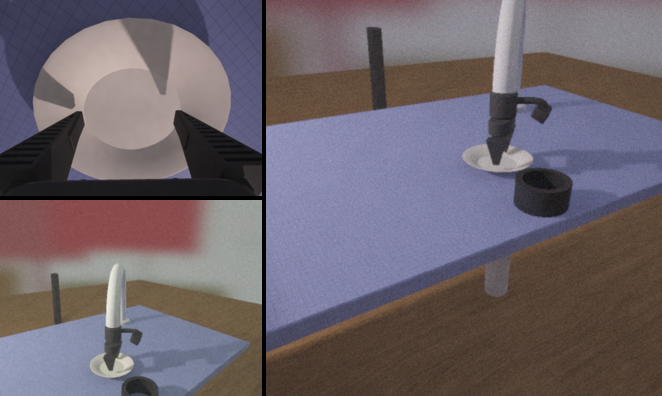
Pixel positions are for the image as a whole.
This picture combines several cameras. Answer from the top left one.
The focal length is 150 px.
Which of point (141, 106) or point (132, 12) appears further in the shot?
point (141, 106)

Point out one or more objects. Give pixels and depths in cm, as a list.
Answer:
- plate [131,95]: 12.2 cm

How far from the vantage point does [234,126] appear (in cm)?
14.6

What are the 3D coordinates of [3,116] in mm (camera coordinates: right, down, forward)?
(-115, 16, 133)

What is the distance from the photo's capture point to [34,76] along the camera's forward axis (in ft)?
0.384

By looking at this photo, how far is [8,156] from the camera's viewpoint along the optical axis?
2.64 inches

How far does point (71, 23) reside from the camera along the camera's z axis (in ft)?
0.329

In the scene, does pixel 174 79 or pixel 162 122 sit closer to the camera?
pixel 174 79

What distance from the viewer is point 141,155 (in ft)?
0.496

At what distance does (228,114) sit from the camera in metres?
0.116

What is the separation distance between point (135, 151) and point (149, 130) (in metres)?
0.030

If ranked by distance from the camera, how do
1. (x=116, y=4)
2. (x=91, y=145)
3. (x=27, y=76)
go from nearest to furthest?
1. (x=116, y=4)
2. (x=27, y=76)
3. (x=91, y=145)

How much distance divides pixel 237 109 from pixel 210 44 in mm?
70

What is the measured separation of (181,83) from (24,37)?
0.389ft

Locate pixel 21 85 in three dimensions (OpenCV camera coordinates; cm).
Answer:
(-8.9, -1.0, 12.0)

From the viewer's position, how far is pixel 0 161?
0.204ft

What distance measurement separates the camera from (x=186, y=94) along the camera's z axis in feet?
0.392

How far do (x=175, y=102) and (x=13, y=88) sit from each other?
0.135 meters
